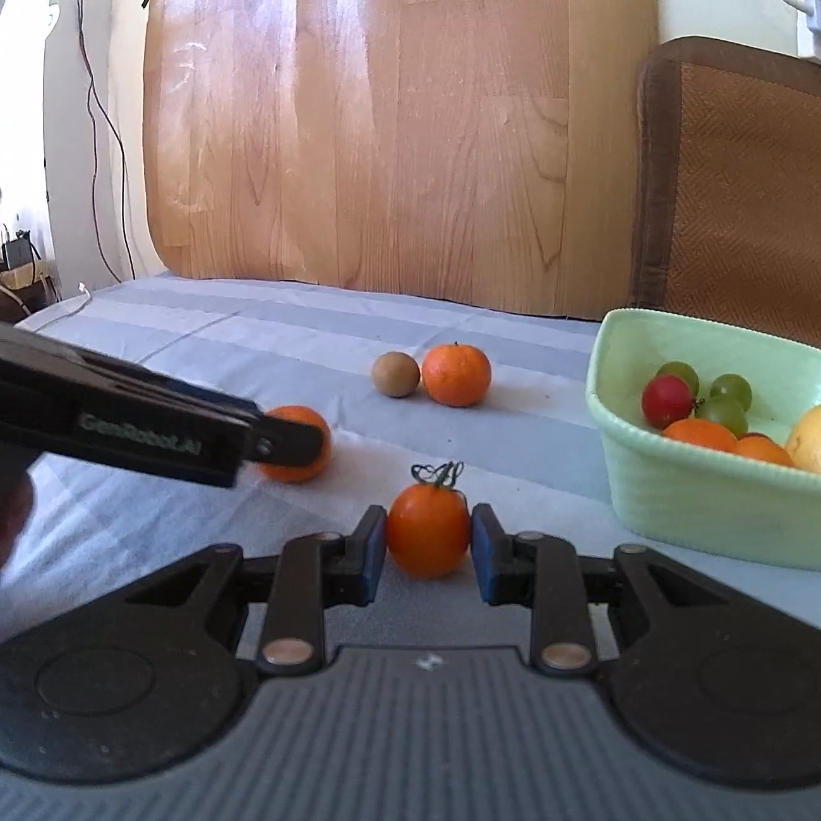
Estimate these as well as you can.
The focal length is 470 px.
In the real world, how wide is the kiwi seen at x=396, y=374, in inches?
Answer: About 1.2in
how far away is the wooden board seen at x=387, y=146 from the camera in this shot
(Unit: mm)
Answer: About 448mm
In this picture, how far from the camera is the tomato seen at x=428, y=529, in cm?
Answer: About 12.8cm
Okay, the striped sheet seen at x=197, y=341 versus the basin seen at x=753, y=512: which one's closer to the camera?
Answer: The basin
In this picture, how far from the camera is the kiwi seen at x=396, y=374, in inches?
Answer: About 10.6in
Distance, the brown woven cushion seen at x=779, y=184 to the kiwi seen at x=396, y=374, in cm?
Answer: About 39.3cm
